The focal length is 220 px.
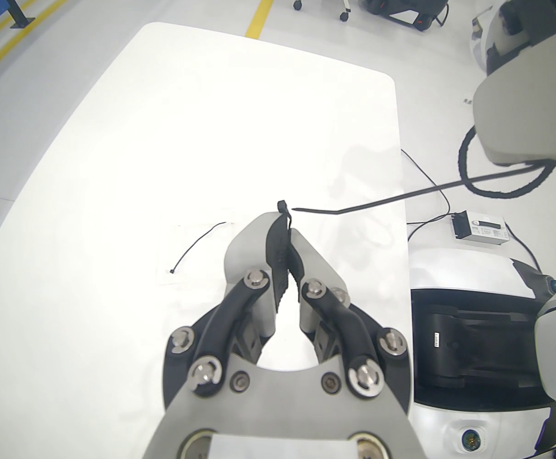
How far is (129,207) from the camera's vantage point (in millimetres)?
309

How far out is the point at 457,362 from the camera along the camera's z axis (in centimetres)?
59.3

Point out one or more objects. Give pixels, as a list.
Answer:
- zip tie [360,206]
- strap [442,184]

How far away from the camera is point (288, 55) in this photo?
47.4 cm

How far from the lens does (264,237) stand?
107mm

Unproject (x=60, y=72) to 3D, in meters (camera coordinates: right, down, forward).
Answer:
(-1.292, -0.927, 1.196)

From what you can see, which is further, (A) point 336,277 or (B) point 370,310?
(B) point 370,310

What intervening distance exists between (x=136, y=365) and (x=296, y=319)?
19.5cm

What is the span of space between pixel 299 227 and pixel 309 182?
8.5 cm

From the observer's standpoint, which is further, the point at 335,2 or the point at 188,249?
the point at 335,2

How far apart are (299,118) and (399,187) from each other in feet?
0.735

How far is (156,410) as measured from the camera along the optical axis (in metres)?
0.231

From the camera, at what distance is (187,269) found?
11.42 inches

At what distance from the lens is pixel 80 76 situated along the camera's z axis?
120.4 cm

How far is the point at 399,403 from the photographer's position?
0.191ft

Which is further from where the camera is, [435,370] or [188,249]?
[435,370]

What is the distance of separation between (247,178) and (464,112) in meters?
1.900

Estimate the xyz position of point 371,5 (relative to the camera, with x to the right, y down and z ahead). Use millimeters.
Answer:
(779, -1880, 1672)
